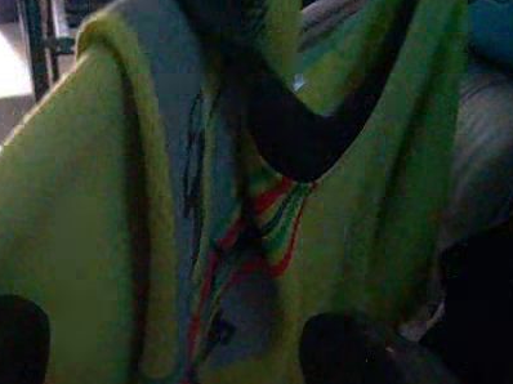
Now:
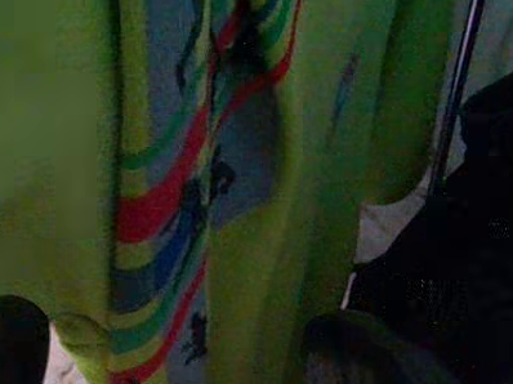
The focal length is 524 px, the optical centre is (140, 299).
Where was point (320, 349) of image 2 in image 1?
on the gripper
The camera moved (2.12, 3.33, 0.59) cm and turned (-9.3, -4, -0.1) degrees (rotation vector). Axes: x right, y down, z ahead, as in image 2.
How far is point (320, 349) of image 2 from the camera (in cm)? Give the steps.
In image 1: it moves with the camera, so can't triangulate
Estimated depth ≈ 9.5 cm
